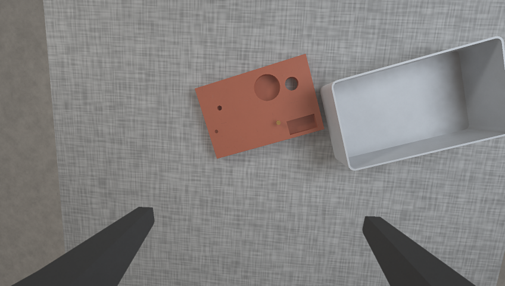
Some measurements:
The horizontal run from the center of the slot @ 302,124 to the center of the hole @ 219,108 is 5.7in.
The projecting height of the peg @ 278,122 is 0.3in.
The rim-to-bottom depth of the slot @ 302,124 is 0.4in.
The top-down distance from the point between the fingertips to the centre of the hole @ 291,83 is 4.1in.
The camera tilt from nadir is 9°.
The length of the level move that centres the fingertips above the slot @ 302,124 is 2.7in.
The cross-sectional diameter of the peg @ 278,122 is 0.3in.
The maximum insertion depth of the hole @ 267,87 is 0.5in.
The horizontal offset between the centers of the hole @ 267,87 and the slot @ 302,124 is 3.4in.
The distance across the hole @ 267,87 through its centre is 1.7in.
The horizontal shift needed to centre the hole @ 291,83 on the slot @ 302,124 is 2.8in.
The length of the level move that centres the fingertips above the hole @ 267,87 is 3.5in.
